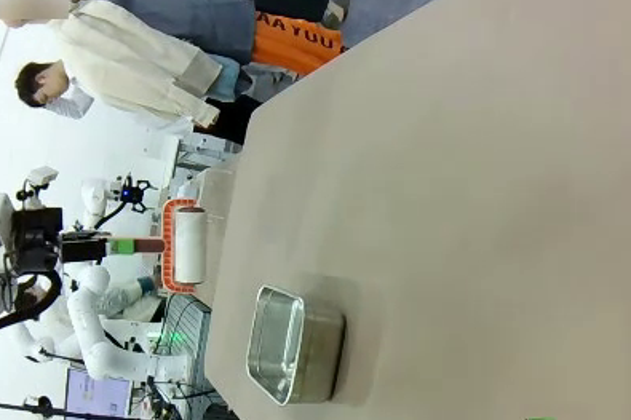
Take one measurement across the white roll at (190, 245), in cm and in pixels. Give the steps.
True size: about 10.5 cm
Endpoints: (190, 208), (190, 283)
Size in the image = 283 - 208 = 75 px
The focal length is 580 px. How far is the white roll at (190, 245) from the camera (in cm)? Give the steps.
Depth = focal length * true size / size in the image = 580 * 10.5 / 75 = 81.2 cm
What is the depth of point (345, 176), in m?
0.718
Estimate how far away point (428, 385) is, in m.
0.493
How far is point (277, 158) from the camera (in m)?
0.998
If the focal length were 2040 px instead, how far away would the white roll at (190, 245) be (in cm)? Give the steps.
Depth = focal length * true size / size in the image = 2040 * 10.5 / 75 = 285.6 cm
